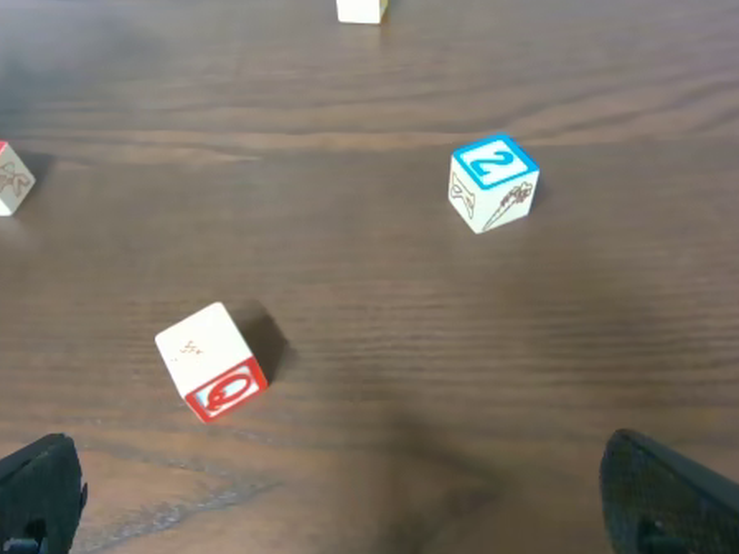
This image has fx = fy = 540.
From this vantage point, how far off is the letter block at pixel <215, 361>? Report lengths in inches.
7.9 inches.
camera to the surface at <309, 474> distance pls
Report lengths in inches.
7.9 inches.
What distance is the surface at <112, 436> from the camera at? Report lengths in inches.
8.4 inches.
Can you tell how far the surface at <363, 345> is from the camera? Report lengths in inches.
9.1 inches.
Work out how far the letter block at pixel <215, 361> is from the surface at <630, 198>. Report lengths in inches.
8.3 inches.
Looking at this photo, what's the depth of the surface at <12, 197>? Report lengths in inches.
11.4 inches.
